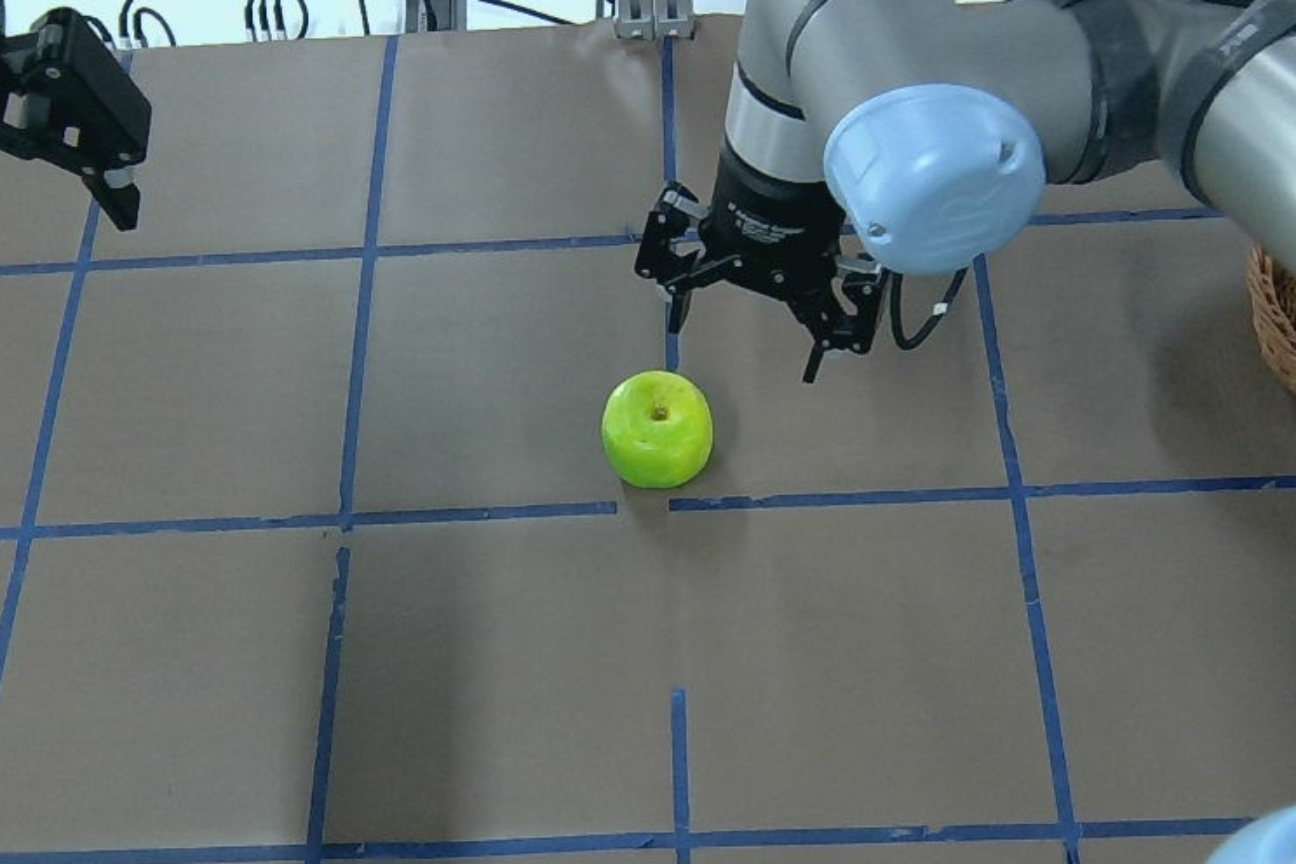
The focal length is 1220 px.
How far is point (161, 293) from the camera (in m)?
0.99
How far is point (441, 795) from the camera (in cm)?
80.4
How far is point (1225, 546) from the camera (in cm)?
84.8
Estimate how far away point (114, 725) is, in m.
0.84
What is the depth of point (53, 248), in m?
1.01
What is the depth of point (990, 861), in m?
0.77
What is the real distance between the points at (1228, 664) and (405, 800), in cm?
55.7
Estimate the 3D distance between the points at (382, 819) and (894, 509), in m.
0.41
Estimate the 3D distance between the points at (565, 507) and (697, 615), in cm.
12.9
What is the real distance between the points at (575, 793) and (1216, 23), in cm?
56.5
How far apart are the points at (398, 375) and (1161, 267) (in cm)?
59.8
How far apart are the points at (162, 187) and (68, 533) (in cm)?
32.4
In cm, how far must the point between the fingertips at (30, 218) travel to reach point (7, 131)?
8.2
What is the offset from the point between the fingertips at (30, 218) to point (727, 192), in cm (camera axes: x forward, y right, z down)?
10.1, 31.7, -3.9
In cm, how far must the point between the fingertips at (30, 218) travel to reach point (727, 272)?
35.9
